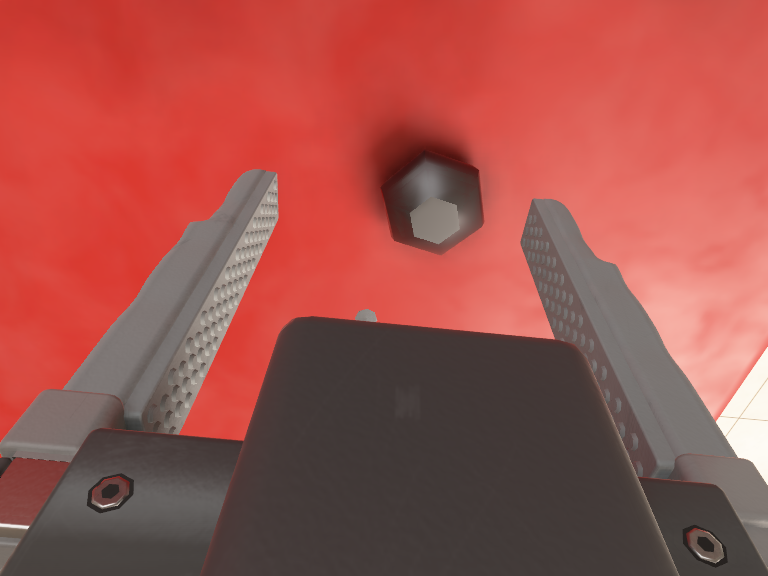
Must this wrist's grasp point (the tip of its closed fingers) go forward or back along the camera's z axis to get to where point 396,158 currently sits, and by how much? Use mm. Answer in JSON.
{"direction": "forward", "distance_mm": 32}

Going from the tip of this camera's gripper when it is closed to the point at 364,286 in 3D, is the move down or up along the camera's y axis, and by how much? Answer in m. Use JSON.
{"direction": "down", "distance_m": 0.025}

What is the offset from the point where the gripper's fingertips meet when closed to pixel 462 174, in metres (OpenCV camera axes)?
(0.023, -0.016, 0.020)

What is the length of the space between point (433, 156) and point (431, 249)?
36mm

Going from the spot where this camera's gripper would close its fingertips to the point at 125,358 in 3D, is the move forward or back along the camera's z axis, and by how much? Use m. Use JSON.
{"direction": "back", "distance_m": 0.079}

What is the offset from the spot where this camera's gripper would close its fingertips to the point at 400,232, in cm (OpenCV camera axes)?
(0.0, 0.5, 3.1)

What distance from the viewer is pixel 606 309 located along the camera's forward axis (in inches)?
4.43

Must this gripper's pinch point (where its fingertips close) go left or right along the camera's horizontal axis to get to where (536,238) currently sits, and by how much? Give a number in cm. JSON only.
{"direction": "right", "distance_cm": 4.0}

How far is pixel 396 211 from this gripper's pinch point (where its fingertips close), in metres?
0.026

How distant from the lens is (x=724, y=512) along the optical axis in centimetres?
6.2

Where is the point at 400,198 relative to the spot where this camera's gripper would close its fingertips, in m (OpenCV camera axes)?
(0.000, -0.007, 0.023)

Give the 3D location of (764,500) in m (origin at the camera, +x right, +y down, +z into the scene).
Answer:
(0.055, 0.031, 0.074)

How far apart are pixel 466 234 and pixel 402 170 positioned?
3.5 centimetres

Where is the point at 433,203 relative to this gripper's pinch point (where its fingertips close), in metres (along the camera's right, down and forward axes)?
(0.012, -0.005, 0.019)

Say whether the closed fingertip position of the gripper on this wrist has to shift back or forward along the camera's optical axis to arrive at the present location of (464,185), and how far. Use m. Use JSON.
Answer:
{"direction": "forward", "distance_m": 0.020}

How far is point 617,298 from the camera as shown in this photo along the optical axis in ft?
0.383

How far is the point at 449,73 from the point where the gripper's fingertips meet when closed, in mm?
55

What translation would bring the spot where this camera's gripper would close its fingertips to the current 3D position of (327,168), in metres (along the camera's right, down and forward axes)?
(-0.028, -0.021, 0.036)

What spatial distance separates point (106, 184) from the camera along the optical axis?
209 mm

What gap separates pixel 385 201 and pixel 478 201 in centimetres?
3.5
